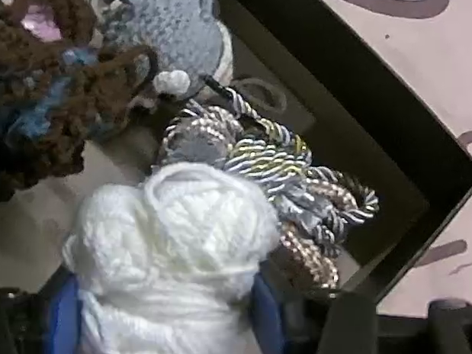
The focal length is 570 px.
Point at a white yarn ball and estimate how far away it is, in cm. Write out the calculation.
Location: (166, 270)
Edges: (63, 251), (241, 310)
Size in pixels = sqrt((241 - 63)^2 + (310 - 251)^2) = 188 px
True size ≈ 4.5 cm
Distance from the camera = focal length * true size / size in pixels = 570 * 4.5 / 188 = 13.6 cm
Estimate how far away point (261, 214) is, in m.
0.133
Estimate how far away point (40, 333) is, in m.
0.102
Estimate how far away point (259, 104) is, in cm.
26.6
